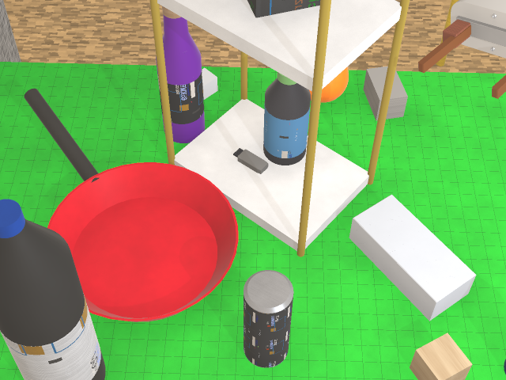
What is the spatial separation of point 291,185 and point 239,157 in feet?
0.270

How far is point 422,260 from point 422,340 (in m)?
0.096

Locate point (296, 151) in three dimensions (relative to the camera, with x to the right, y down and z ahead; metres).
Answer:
(0.058, -0.052, 1.072)

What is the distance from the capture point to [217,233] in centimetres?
102.8

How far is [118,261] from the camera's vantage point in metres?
1.006

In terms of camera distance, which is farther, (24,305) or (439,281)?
(439,281)

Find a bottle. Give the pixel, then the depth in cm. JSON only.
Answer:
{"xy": [183, 79], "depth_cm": 104.1}

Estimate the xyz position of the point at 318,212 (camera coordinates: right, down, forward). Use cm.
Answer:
(8.6, 3.0, 104.0)

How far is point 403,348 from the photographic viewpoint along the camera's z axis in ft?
3.075

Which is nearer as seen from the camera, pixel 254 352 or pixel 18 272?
pixel 18 272

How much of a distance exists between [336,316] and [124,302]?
260 millimetres

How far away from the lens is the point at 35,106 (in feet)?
3.564

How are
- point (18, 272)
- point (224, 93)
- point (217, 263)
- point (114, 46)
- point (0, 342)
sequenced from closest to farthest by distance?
point (18, 272), point (0, 342), point (217, 263), point (224, 93), point (114, 46)

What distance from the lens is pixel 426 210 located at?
3.496ft

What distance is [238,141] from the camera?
111.7cm

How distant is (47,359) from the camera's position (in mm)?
787

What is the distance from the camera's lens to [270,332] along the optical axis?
849 millimetres

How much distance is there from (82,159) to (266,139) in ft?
0.812

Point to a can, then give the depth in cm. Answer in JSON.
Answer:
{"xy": [267, 317], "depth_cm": 82.5}
